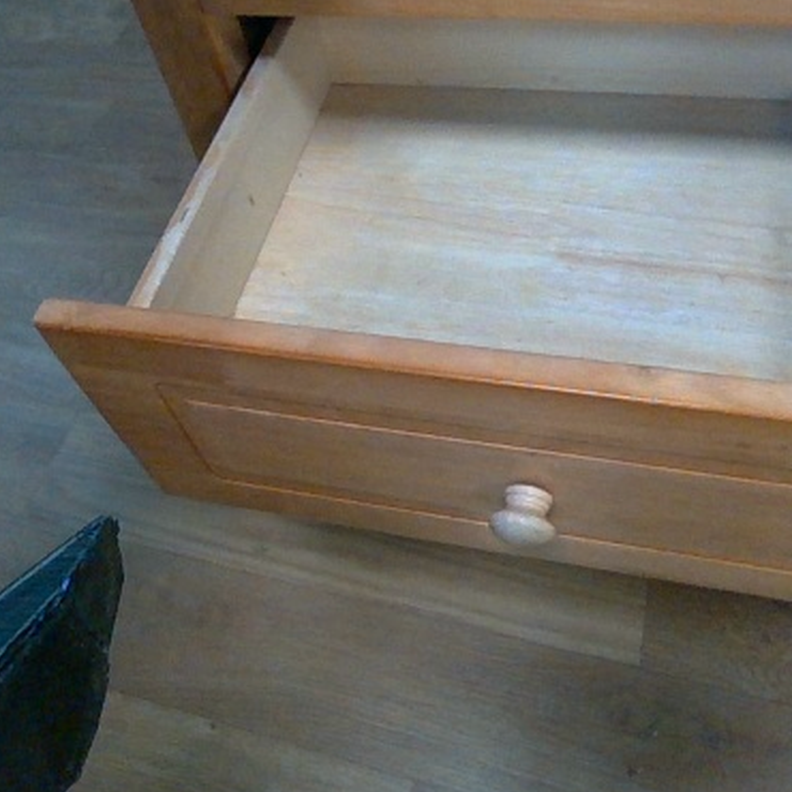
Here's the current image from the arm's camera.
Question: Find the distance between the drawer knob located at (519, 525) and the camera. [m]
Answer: about 0.314 m

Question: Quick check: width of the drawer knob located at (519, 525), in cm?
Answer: about 2.0 cm

